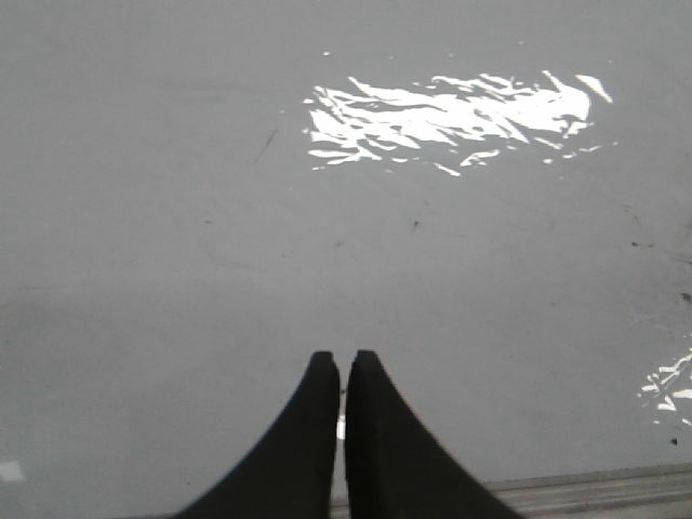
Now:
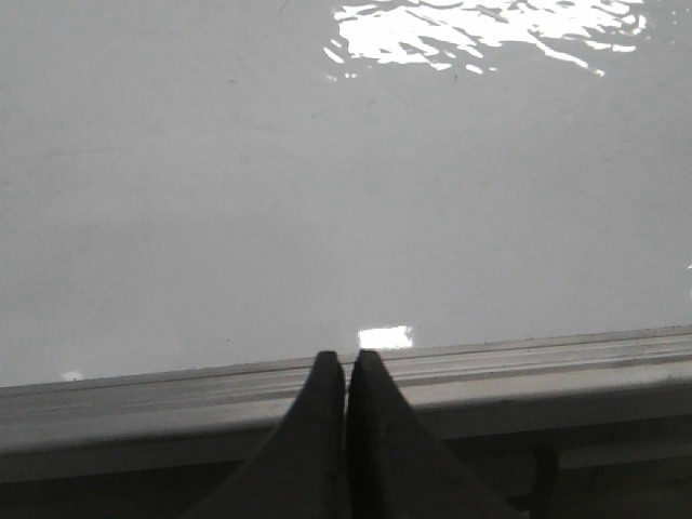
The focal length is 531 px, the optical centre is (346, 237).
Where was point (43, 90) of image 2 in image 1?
[21, 225]
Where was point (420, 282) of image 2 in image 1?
hidden
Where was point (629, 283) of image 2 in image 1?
[579, 425]
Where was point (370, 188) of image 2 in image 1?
[335, 326]
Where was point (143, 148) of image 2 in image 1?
[115, 284]
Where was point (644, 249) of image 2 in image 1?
[591, 391]
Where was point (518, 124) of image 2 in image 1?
[473, 269]
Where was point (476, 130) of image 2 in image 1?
[434, 273]
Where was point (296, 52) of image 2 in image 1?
[270, 196]
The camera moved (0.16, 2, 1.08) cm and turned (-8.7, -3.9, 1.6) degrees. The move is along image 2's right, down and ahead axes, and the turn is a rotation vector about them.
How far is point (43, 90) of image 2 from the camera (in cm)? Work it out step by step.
In image 1: (21, 225)
Lens distortion: small
With the camera's turn undone = (21, 225) rotated by (8.7, 3.9, -1.6) degrees = (64, 154)
Shift in y = 154 - 90 = 64 px
Pixels from centre = 154 - 237 = -83 px
Depth = (focal length * move down - pixels from centre * move ahead) / shift = (531 * 2 - (-83) * 1.08) / 64 = (1062 - (-89.64)) / 64 = 1151.64 / 64 = 18.0 cm
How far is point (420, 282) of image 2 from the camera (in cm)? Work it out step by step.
In image 1: hidden, so can't triangulate
Estimated depth ~ 18.4 cm
